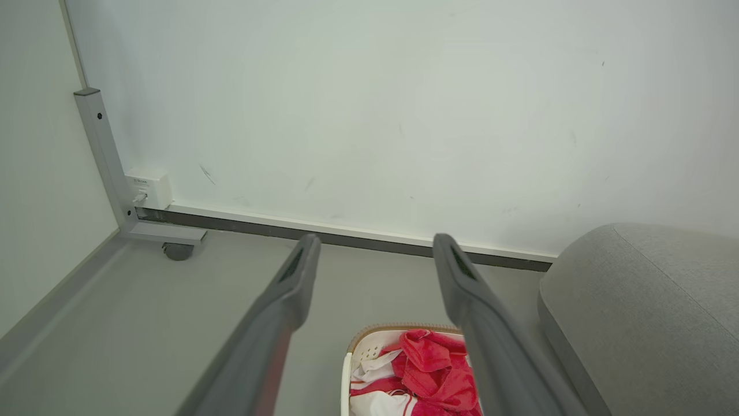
Between the surface at x=671, y=377 and the surface at x=273, y=138, which is nearer the lens?
The surface at x=671, y=377
Need to know the nearer one: the surface at x=465, y=89 or the surface at x=430, y=290.
The surface at x=465, y=89
Between the surface at x=410, y=170 and the surface at x=372, y=228, what's the distance?
21 centimeters
What's the depth of the surface at x=410, y=170 in this frame?
73 centimeters
Estimate depth: the surface at x=478, y=133.
68 centimeters
the camera and the surface at x=372, y=228 less than 100 centimeters apart? Return a boolean.
True
